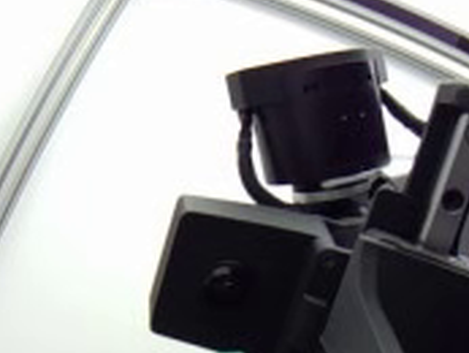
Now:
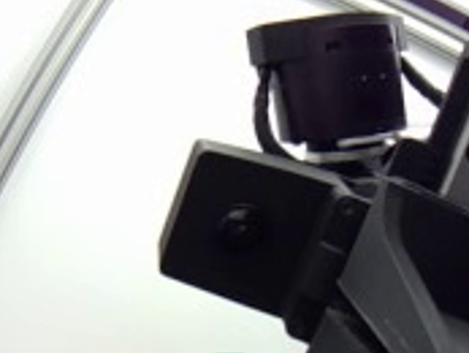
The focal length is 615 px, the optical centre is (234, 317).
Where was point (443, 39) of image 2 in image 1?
[437, 59]
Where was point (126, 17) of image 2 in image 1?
[123, 48]
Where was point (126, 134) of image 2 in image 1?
[127, 165]
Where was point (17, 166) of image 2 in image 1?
[21, 200]
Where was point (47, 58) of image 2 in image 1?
[47, 91]
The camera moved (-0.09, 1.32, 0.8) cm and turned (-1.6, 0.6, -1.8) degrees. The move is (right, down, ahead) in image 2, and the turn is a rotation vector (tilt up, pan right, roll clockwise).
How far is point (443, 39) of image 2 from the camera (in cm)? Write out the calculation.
Match in image 1: (437, 59)
Lens distortion: too large to triangulate
Estimated depth ~ 75.6 cm
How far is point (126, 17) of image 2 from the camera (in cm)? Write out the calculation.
Match in image 1: (123, 48)
Lens distortion: too large to triangulate
Estimated depth ~ 84.3 cm
